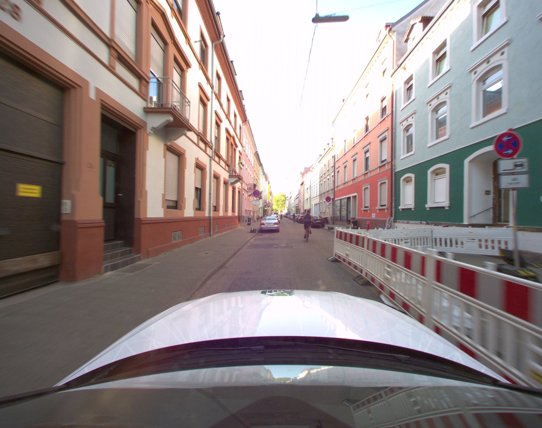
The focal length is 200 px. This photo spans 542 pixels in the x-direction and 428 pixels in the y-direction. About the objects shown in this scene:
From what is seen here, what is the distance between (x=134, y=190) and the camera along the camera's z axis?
593cm

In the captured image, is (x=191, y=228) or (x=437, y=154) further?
(x=437, y=154)

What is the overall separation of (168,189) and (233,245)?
356 cm

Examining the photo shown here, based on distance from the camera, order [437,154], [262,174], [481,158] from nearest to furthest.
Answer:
[481,158] < [437,154] < [262,174]

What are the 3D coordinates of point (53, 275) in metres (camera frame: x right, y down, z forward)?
(-4.20, 1.17, 3.85)

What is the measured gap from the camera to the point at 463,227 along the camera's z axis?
24.1ft

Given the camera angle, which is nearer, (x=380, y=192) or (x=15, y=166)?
(x=15, y=166)

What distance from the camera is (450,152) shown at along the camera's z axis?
30.8 feet

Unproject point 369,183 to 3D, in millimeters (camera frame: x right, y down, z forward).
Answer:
(8162, -2494, 17451)

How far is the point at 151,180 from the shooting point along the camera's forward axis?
638cm

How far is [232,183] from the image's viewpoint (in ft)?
57.5

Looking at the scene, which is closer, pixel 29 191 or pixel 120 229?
pixel 29 191

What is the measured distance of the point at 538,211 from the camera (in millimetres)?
6181

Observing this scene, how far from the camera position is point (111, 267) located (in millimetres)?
4766

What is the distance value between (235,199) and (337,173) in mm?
15146

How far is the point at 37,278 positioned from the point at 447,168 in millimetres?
13996

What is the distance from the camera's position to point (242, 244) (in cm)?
972

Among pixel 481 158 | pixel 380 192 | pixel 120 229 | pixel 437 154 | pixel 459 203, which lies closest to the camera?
pixel 120 229

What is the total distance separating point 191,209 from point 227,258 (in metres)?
3.90

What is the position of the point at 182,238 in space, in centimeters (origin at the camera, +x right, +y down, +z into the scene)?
(-384, 105, 846)

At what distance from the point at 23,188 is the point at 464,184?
526 inches

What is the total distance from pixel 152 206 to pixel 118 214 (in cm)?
89

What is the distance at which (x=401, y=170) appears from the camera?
13090mm
